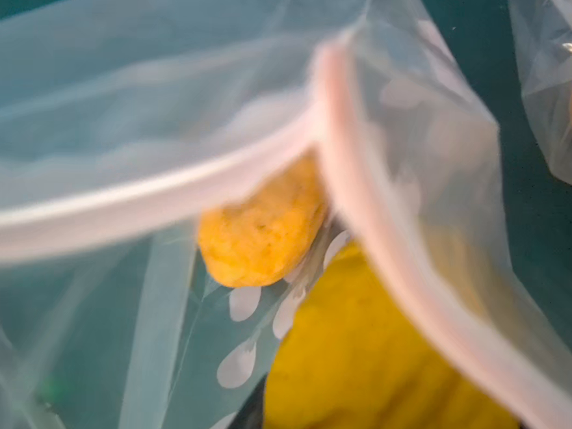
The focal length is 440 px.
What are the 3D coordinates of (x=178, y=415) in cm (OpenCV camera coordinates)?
(-6.0, 11.2, 30.6)

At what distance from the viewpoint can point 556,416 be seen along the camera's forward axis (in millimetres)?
73

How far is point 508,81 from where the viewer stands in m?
0.213

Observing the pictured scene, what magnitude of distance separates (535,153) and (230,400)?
0.224 meters

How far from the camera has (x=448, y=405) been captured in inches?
2.99

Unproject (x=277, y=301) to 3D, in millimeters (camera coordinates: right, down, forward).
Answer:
(-2, 47, 276)

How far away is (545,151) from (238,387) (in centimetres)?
21.9

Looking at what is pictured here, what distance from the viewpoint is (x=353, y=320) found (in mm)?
86

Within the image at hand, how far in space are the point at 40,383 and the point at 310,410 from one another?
0.324 m

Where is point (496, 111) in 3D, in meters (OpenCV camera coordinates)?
(0.115, -0.052, 0.216)

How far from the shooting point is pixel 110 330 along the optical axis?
1.072 feet

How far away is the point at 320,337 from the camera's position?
8.6 cm

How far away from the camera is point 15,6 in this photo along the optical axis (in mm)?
409

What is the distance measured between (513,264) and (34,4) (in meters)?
0.415

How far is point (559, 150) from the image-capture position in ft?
0.638

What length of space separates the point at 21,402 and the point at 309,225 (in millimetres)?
250

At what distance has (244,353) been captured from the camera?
0.943 ft
